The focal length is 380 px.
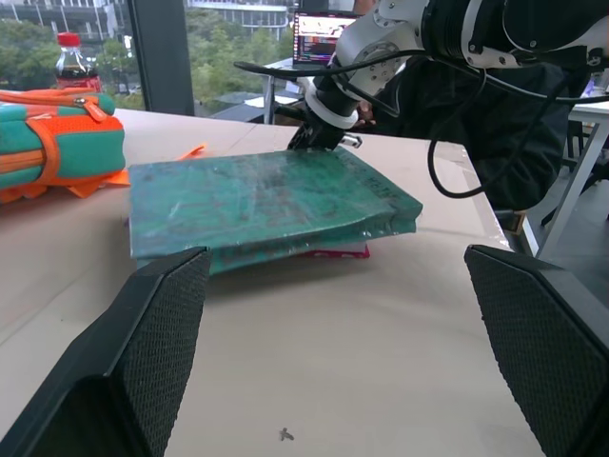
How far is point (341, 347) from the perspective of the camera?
0.839ft

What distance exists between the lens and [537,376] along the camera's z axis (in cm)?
7.2

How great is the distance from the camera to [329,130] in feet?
1.357

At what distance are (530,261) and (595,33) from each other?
23.7 cm

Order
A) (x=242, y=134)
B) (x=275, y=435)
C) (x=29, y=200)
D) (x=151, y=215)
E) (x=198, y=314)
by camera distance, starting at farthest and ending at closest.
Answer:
(x=242, y=134)
(x=29, y=200)
(x=151, y=215)
(x=275, y=435)
(x=198, y=314)

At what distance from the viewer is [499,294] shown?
87mm

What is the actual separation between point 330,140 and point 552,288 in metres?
0.373

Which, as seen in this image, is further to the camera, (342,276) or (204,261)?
(342,276)

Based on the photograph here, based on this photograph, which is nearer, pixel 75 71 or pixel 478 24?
pixel 478 24

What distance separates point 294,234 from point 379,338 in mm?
96

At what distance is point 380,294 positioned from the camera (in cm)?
30.2

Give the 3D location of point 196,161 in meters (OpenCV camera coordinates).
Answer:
(-0.112, -0.073, 0.388)

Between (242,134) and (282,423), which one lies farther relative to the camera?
(242,134)

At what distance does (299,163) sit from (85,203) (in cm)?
23.9

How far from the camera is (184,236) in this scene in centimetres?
26.1

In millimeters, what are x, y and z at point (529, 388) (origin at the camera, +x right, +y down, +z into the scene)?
(45, 32, 74)

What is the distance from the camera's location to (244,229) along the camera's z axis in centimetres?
28.0

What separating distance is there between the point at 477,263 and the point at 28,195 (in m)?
0.454

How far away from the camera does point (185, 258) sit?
8.9 cm

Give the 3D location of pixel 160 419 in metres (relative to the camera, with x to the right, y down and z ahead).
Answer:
(-0.026, 0.035, 0.068)

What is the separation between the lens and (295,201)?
321mm

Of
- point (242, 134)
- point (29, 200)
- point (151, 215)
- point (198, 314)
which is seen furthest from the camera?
point (242, 134)

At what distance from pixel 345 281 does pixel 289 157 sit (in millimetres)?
163
